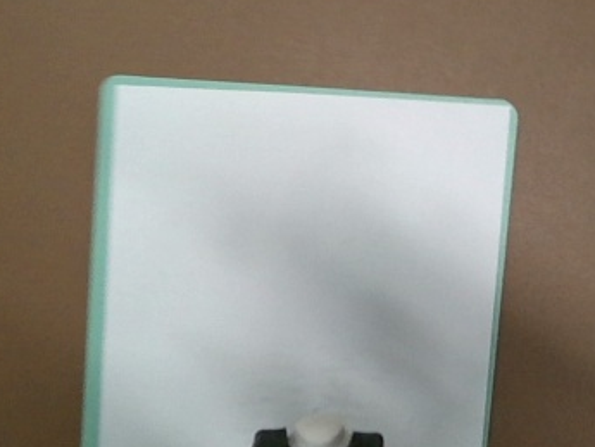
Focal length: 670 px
What distance separates the surface at [454, 237] from the camera? Answer in a sentence.
In this image, the depth of the surface at [454, 237] is roughly 33.9 centimeters.
How far are the surface at [501, 218] and the surface at [344, 52] from each other? Answer in a sentence.
The distance from the surface at [501, 218] to the surface at [344, 52] is 11.9 centimeters.
Checking: how far is the surface at [501, 218] from my camera right now? Answer in a sentence.
Measured from the camera, the surface at [501, 218] is 33.4 centimeters away.
Tell me if the surface at [219, 382] is nearer to the camera than 64 centimeters.
Yes.
Find the real distance, not the image one, between the surface at [276, 9] and the surface at [444, 61]. Answer in a sentence.
The straight-line distance between the surface at [276, 9] and the surface at [444, 61] is 9.2 centimeters.
Give me the depth of the surface at [325, 252]. Answer in a sentence.
The camera is separated from the surface at [325, 252] by 35.3 centimeters.
the depth at the surface at [444, 61]? Answer in a sentence.
From the lens, the surface at [444, 61] is about 33.9 centimeters away.
